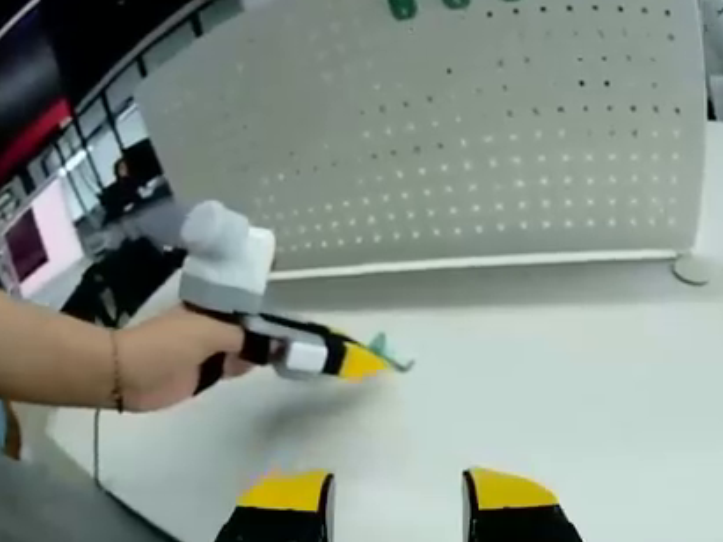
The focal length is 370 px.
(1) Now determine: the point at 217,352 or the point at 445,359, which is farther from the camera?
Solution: the point at 445,359
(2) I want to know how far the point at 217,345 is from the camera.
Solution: 24.7 cm
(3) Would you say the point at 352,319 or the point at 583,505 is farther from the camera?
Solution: the point at 352,319
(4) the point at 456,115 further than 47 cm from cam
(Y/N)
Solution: N
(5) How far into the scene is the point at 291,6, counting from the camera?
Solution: 32.4 cm
